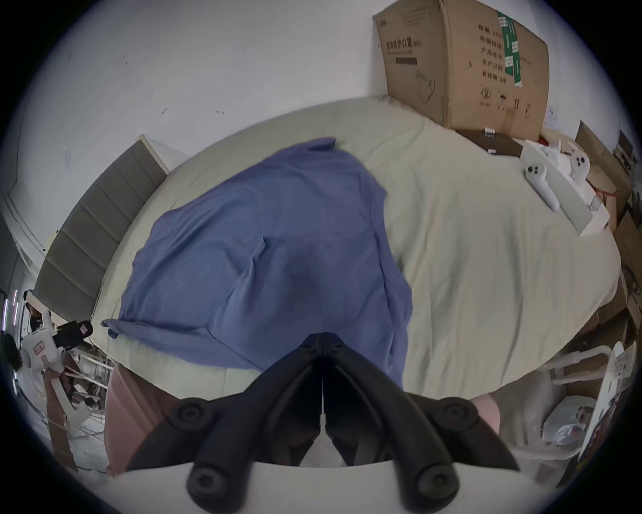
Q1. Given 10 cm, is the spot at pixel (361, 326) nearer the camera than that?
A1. Nope

